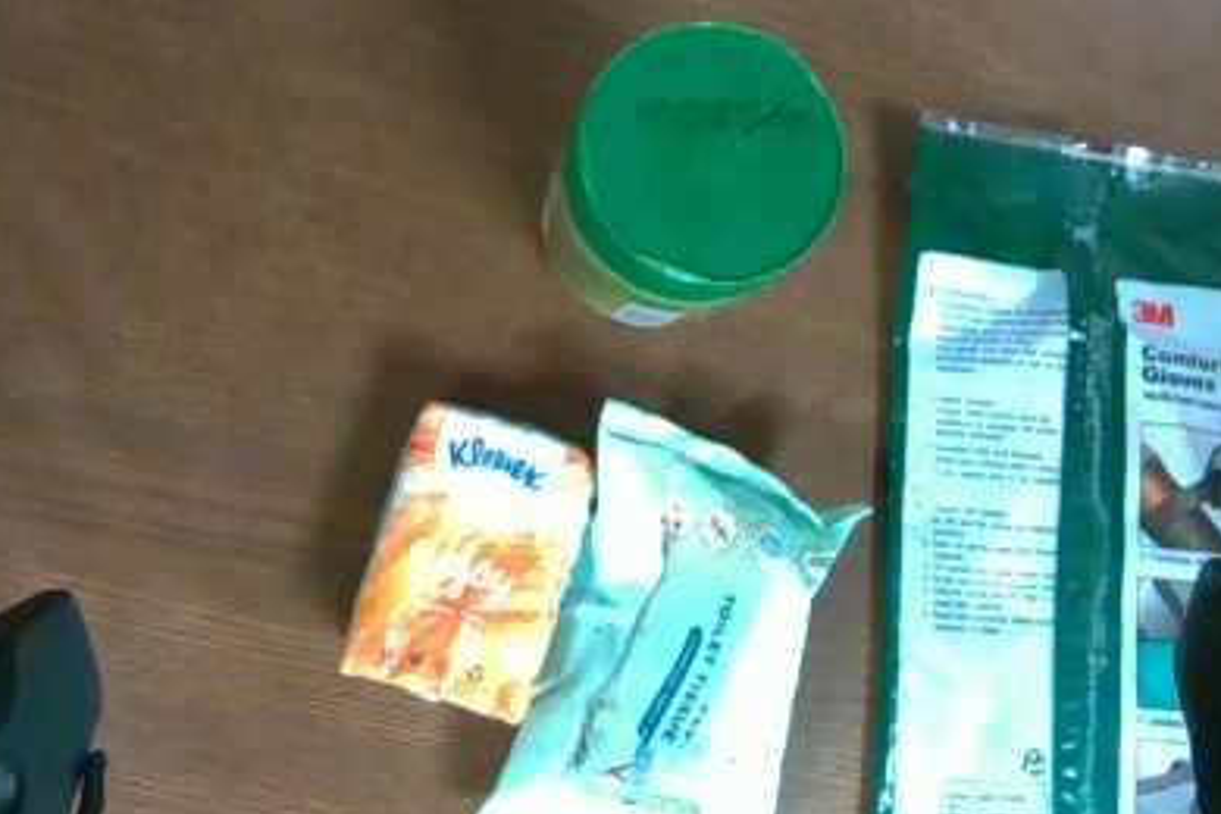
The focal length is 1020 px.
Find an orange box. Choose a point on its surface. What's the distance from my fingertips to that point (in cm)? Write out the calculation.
Where the fingertips would meet: at (601, 646), depth ≈ 9.5 cm
Orange box: at (489, 505), depth ≈ 27.6 cm
Ahead = object depth − fingertip depth = 27.6 − 9.5 = 18.1 cm
Right of the fingertips ≈ -3.2 cm
Down from the fingertips ≈ 2.6 cm
Straight-line distance = √(ahead² + right² + down²) = √(18.1² + (-3.2)² + 2.6²) = 18.6 cm
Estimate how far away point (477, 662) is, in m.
0.270
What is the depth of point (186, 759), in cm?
28.0
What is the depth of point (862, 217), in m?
0.338
